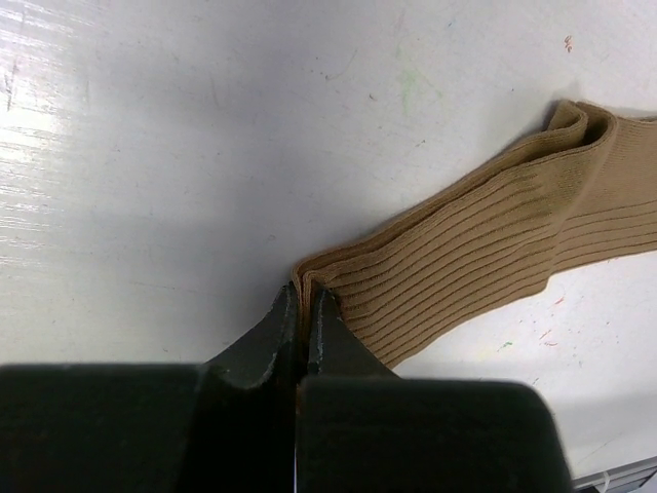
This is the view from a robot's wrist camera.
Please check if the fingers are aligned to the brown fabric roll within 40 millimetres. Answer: no
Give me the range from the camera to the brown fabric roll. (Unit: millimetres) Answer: I'd say 167 millimetres.
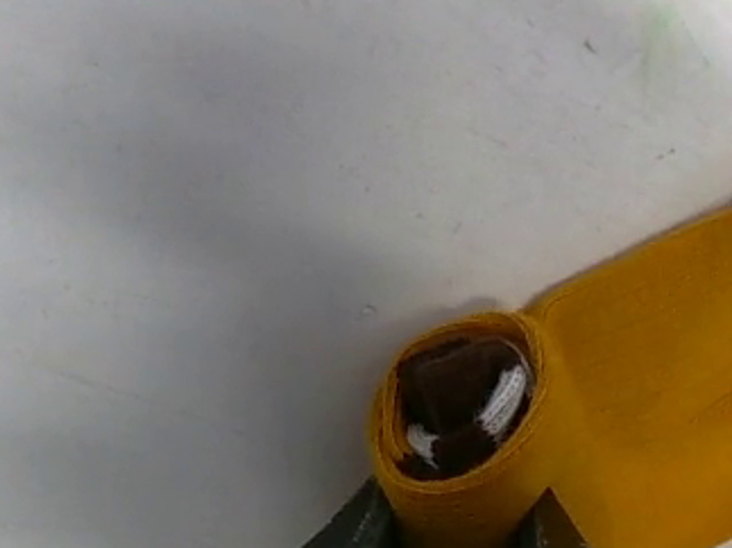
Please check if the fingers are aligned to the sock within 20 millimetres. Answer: no
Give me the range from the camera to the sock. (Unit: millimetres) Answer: I'd say 178 millimetres.
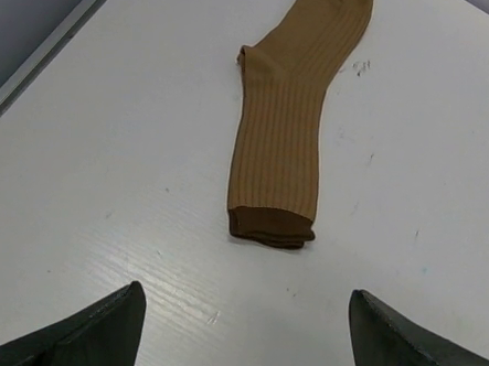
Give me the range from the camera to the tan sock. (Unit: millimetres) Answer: I'd say 420 millimetres.
